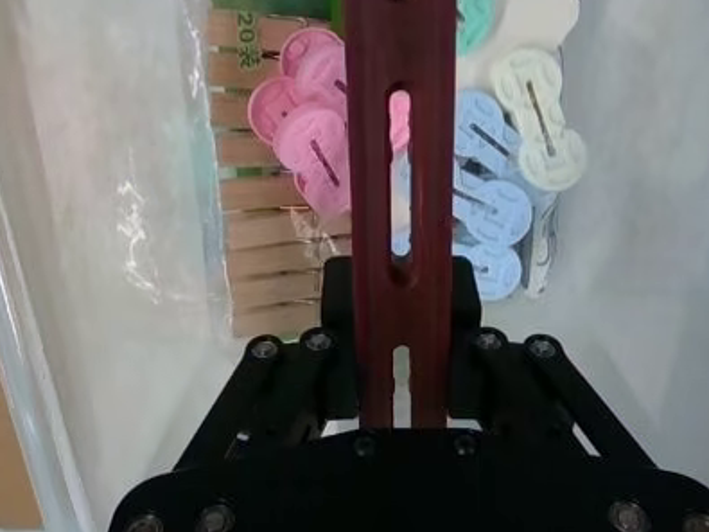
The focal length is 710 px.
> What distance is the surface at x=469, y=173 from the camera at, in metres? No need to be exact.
about 0.29 m
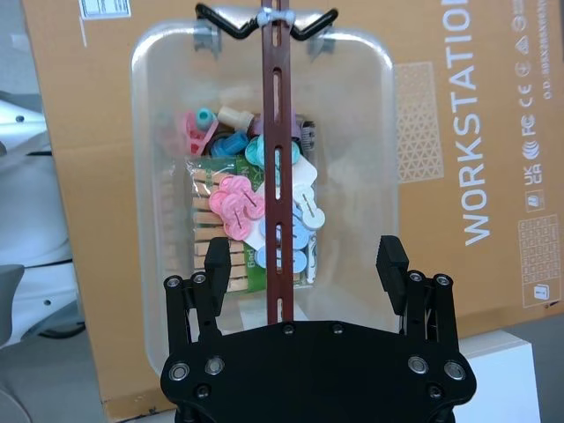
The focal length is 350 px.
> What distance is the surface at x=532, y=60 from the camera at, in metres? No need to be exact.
about 0.46 m
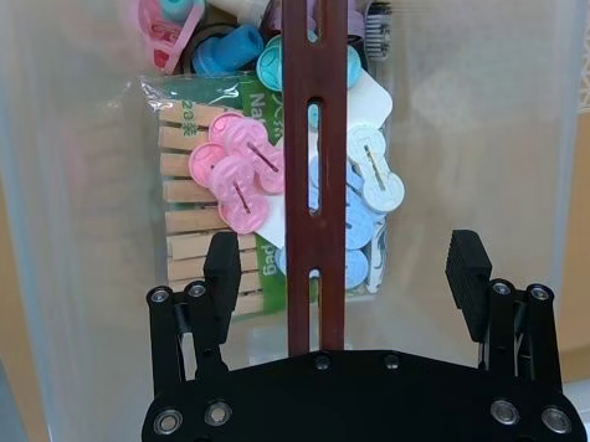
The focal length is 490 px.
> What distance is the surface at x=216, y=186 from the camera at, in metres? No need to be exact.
about 0.26 m
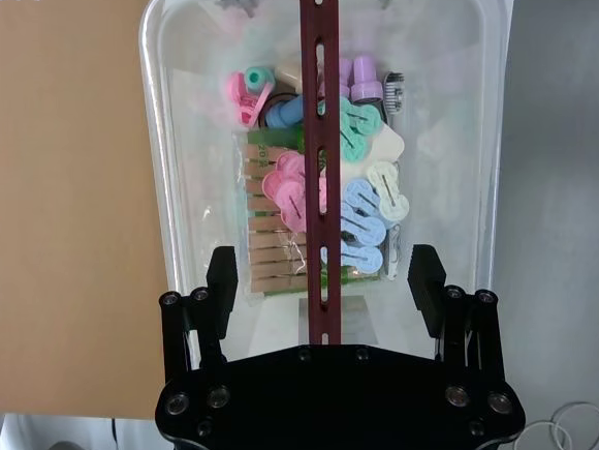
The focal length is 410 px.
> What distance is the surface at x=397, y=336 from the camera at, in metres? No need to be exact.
about 0.39 m
